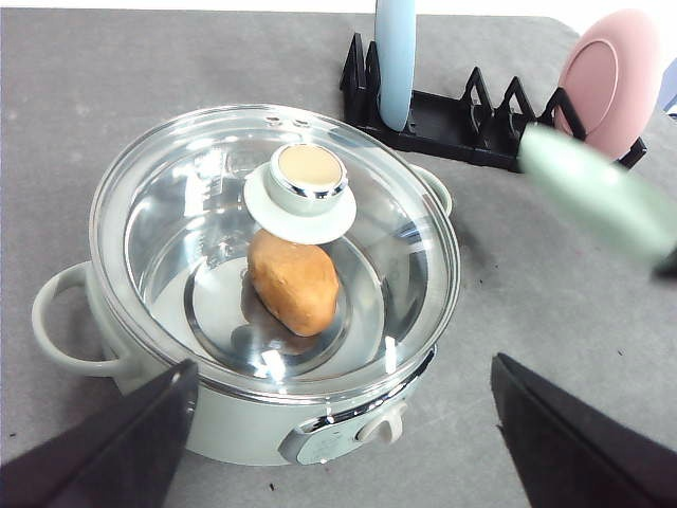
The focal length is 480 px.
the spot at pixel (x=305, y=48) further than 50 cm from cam yes
